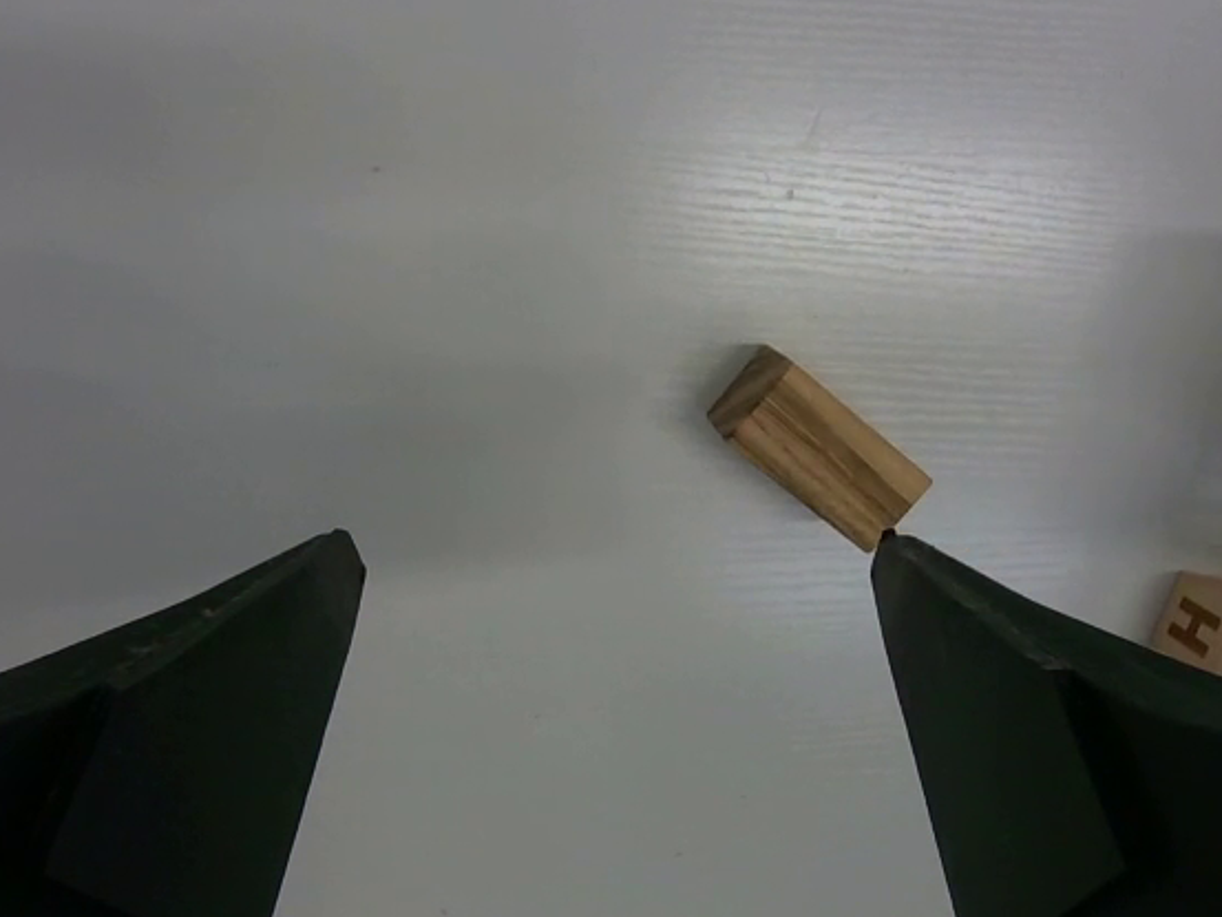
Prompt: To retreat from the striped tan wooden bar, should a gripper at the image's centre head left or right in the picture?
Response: left

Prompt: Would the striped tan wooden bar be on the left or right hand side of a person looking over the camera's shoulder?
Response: right

